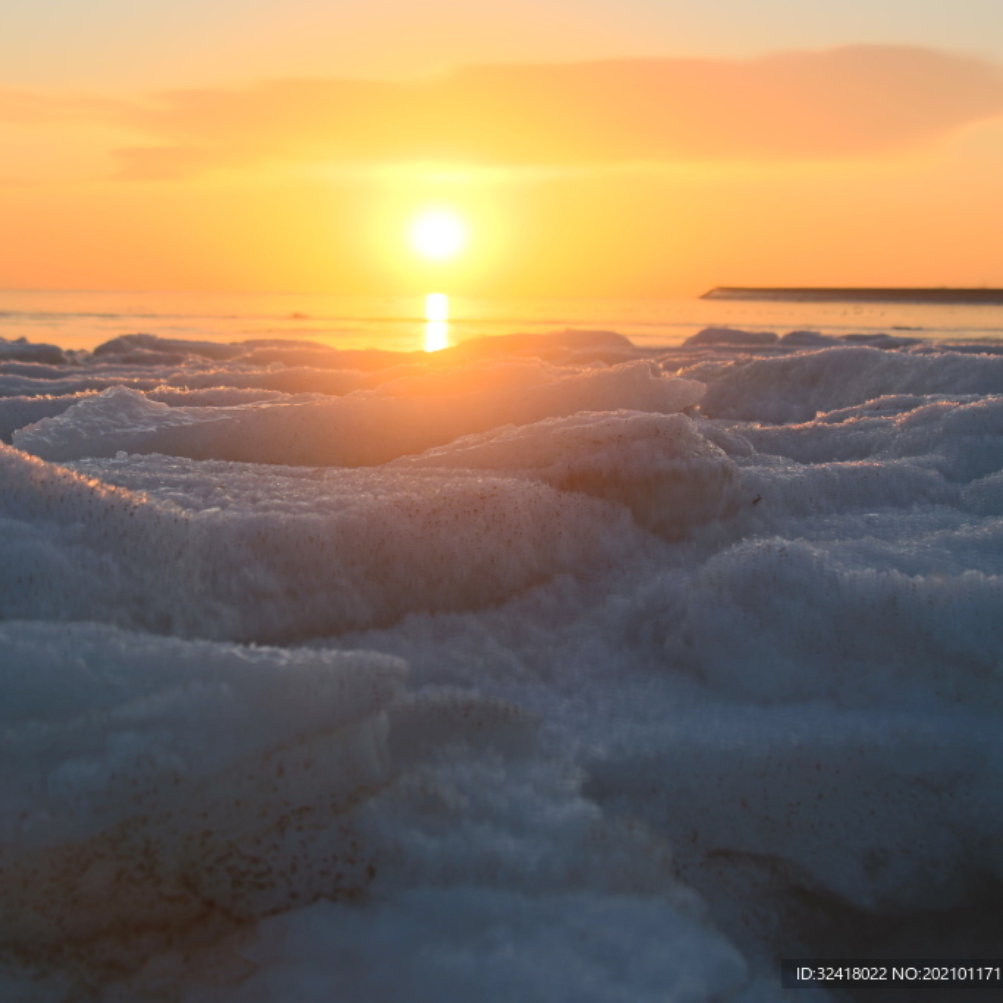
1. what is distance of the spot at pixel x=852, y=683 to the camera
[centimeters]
91.1 cm.
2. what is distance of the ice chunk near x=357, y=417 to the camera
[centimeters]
154.8 cm.
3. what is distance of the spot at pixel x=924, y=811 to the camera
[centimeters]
83.5 cm.
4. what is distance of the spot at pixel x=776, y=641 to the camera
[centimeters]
94.3 cm.
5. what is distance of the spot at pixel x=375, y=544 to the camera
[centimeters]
104.0 cm.
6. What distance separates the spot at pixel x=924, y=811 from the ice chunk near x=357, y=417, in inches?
36.3 in.
